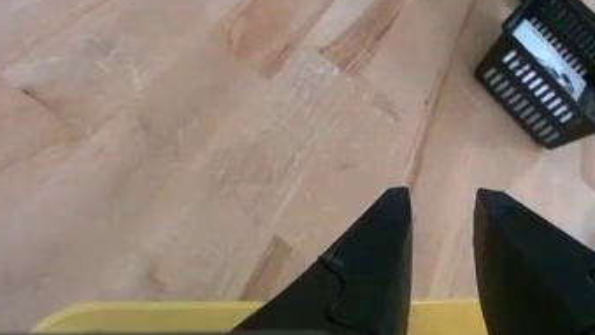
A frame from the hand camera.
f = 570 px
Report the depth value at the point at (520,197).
Roughly 15.2 in from the viewpoint.
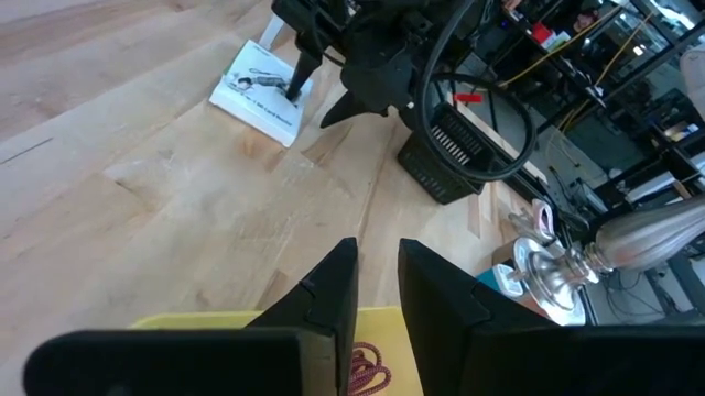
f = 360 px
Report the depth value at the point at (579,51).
Roughly 136.3 in from the viewpoint.
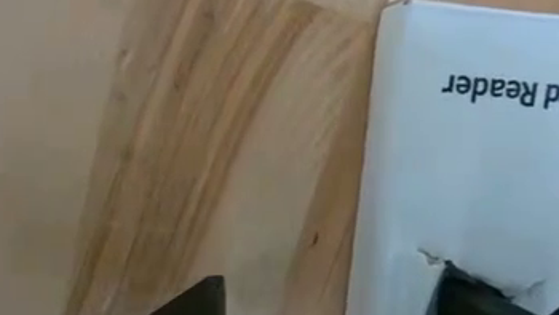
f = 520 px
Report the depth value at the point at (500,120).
Roughly 3.8 in from the viewpoint.
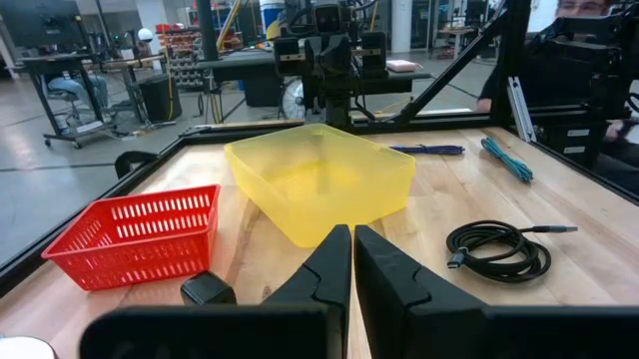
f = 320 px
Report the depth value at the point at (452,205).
Roughly 17.6 in from the viewpoint.
